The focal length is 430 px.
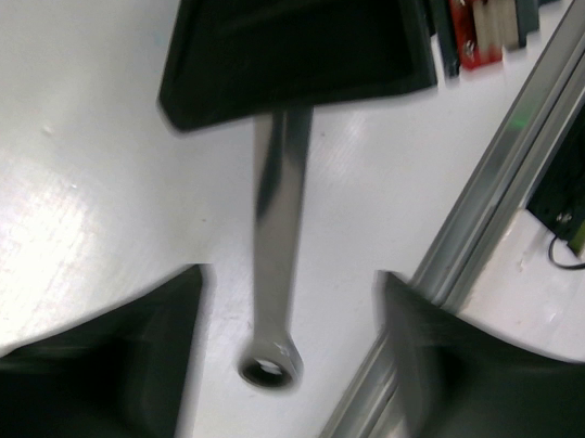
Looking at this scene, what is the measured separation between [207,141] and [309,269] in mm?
118

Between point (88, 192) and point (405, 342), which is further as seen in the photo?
point (88, 192)

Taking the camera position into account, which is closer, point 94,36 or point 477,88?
point 94,36

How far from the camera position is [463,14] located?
0.267ft

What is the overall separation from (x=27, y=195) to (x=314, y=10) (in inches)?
8.42

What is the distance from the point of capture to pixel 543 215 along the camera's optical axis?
39.2cm

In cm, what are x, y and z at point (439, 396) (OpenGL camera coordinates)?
(2.9, -3.5, -8.1)

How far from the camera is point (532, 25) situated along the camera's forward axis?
0.279 feet

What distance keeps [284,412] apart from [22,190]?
242 millimetres

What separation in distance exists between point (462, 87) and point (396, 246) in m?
0.14

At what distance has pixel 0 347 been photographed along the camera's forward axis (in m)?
0.25

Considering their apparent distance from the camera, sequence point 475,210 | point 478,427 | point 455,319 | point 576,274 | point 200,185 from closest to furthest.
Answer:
1. point 478,427
2. point 455,319
3. point 200,185
4. point 475,210
5. point 576,274

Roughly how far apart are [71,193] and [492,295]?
1.172ft

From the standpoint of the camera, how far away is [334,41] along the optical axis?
0.316 feet

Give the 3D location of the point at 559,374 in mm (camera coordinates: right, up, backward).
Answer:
(27, -16, -42)

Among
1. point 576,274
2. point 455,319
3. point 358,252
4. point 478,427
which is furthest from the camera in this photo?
point 576,274

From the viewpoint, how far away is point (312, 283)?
1.053 ft

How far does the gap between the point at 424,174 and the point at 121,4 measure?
0.789 feet

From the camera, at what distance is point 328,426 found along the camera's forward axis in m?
0.35

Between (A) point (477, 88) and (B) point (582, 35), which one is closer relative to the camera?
(A) point (477, 88)

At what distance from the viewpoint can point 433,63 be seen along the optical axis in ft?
0.29

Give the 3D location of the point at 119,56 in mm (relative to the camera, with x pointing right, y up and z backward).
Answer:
(-98, 92, -246)

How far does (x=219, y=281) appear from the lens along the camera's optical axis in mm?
293
